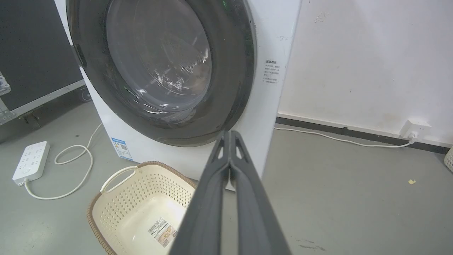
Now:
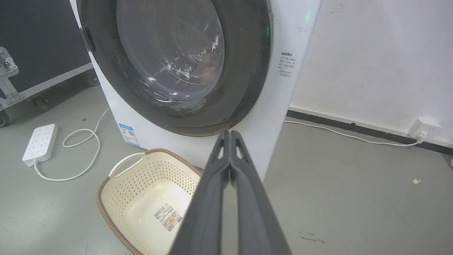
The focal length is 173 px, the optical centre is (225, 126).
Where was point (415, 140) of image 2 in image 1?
[407, 141]
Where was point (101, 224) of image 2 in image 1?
[93, 242]
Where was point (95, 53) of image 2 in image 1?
[86, 69]
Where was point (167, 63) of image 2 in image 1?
[158, 76]
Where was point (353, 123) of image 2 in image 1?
[345, 127]
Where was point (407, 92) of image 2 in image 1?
[394, 94]
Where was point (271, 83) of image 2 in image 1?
[259, 90]
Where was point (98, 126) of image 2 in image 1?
[90, 142]
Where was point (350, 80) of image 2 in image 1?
[338, 86]
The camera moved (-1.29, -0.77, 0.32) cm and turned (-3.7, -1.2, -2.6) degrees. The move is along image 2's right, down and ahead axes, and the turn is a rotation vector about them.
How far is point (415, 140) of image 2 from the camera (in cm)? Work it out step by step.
Match in image 1: (407, 141)
Lens distortion: too large to triangulate
Depth ≈ 82.1 cm
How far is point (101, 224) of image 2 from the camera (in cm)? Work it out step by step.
Match in image 1: (93, 242)
Lens distortion: too large to triangulate
Depth ≈ 53.0 cm
